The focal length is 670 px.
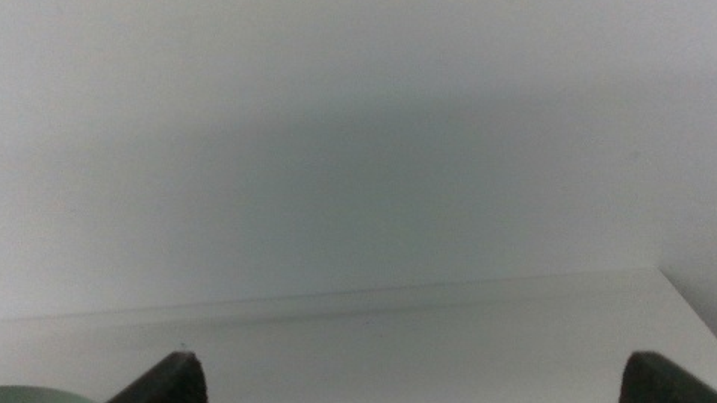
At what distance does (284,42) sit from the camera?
0.595 m

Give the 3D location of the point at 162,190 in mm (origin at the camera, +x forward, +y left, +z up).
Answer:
(645, 187, 10)

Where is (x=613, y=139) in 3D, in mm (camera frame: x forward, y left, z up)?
(600, -226, 55)

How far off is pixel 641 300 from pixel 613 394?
0.153m

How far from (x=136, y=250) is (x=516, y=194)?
37.0cm

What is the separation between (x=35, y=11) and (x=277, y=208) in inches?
10.66

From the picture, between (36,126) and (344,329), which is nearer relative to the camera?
(344,329)

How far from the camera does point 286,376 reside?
52.7 centimetres

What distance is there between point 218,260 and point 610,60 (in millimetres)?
403

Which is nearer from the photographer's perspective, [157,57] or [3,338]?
[157,57]

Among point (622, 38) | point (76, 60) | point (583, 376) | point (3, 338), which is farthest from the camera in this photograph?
point (3, 338)

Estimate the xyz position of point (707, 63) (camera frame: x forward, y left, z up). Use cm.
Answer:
(57.5, -29.5, 11.7)

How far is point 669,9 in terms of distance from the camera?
56.4 centimetres

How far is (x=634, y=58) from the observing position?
578 mm

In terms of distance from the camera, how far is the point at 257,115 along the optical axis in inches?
24.27

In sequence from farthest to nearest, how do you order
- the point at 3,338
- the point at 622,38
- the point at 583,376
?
the point at 3,338 → the point at 622,38 → the point at 583,376

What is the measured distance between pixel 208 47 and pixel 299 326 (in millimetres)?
261

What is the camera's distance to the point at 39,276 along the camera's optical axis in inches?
26.91

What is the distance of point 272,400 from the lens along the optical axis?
49.7cm

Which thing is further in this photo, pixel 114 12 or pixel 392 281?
pixel 392 281

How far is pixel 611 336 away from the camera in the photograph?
529mm

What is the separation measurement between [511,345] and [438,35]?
26.7 cm

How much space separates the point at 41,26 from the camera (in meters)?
0.606
